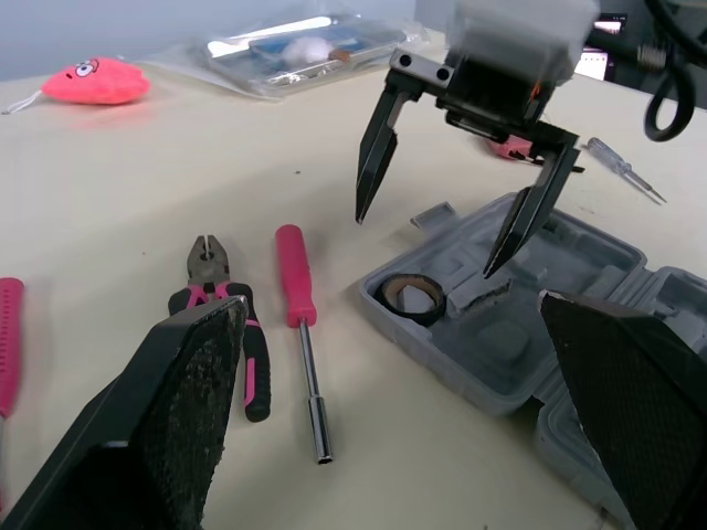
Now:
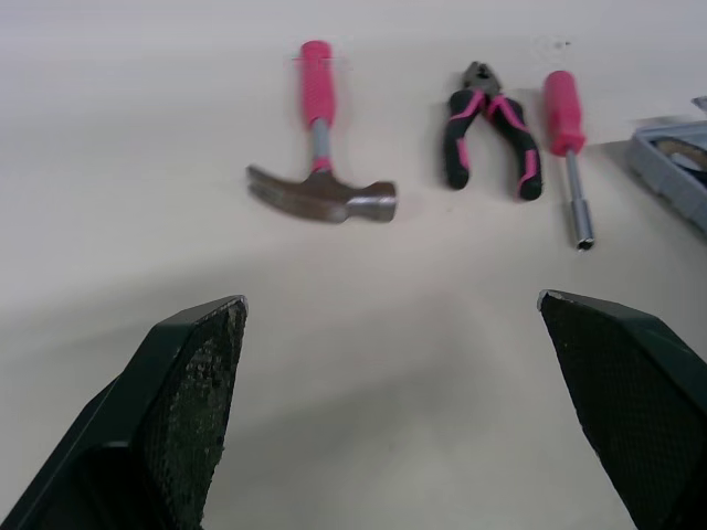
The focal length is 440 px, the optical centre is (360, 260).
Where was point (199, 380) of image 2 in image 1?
on the gripper
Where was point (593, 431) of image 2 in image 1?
on the gripper
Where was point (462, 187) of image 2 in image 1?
hidden
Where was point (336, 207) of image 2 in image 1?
out of view
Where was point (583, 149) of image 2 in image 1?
[320, 315]
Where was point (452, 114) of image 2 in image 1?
hidden
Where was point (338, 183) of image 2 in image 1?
out of view
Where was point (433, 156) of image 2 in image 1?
hidden
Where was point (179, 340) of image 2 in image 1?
on the gripper
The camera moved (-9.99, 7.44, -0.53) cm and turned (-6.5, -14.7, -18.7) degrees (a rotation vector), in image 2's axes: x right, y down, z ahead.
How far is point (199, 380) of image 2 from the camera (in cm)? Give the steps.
In image 1: it moves with the camera, so can't triangulate
Depth by eye ≈ 7.4 cm
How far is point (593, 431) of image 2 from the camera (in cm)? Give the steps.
In image 1: it moves with the camera, so can't triangulate
Depth by eye ≈ 8.3 cm
